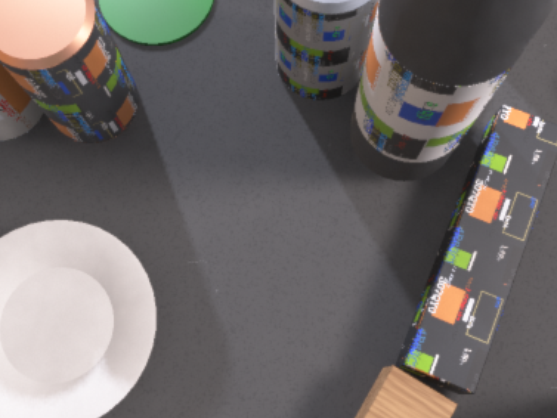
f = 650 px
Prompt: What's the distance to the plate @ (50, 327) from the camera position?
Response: The estimated depth of the plate @ (50, 327) from the camera is 17.2 inches.

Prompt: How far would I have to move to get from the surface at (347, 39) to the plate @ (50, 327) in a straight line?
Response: Going straight from the surface at (347, 39) to the plate @ (50, 327) covers 10.7 inches.

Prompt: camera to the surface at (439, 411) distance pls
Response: In this image, the depth of the surface at (439, 411) is roughly 15.1 inches.

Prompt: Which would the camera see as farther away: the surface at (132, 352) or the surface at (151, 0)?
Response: Depth comparison of the surface at (132, 352) and the surface at (151, 0): the farther is the surface at (151, 0).

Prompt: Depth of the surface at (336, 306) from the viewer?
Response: The z-distance from the camera to the surface at (336, 306) is 17.5 inches.

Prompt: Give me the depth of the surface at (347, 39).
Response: Seen from the camera, the surface at (347, 39) lies at a depth of 15.8 inches.

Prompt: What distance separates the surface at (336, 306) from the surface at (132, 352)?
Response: The surface at (336, 306) and the surface at (132, 352) sit about 5.5 inches from each other.

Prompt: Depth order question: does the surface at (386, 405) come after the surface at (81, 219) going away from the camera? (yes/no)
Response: no

